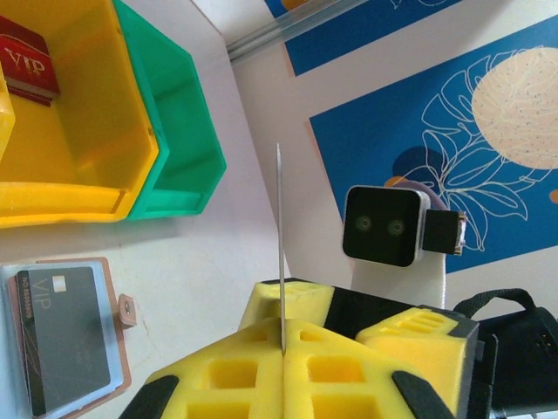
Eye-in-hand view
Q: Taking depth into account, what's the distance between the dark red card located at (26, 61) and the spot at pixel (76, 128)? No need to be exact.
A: About 0.06 m
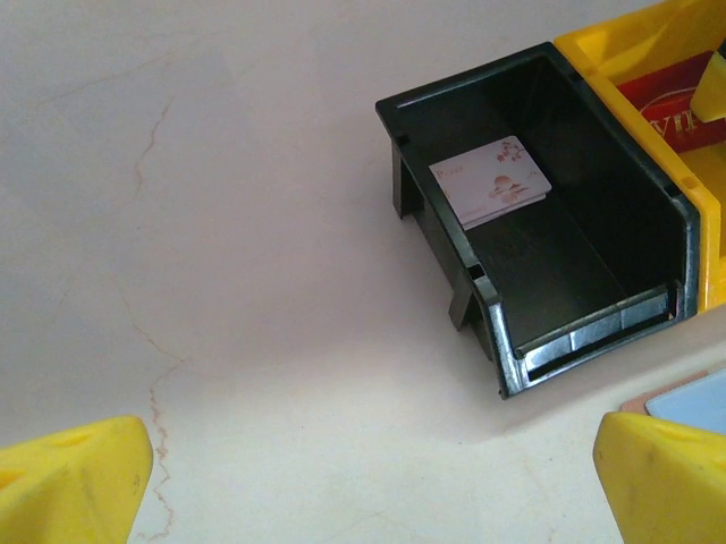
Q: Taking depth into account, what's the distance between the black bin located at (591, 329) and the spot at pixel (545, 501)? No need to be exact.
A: About 0.10 m
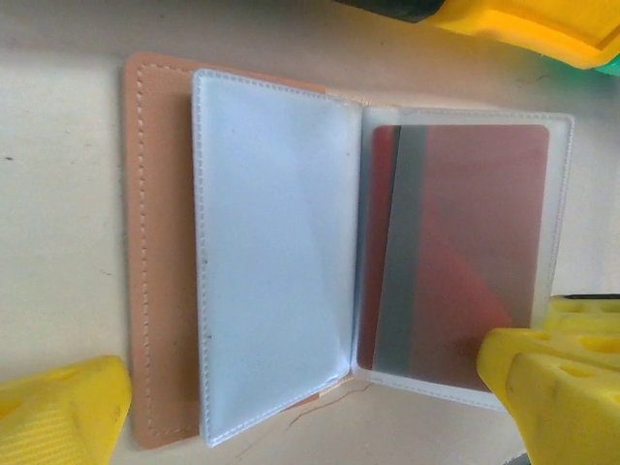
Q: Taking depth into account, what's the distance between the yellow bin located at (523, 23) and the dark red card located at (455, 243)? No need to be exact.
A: About 0.08 m
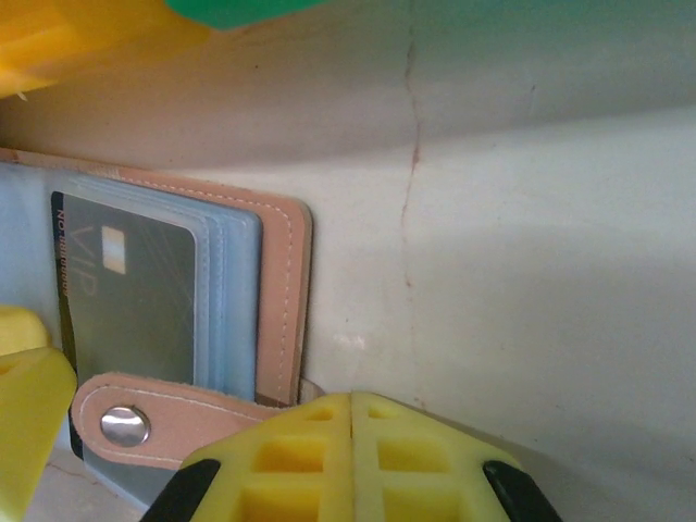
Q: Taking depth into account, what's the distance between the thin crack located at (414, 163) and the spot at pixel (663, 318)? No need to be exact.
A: About 0.04 m
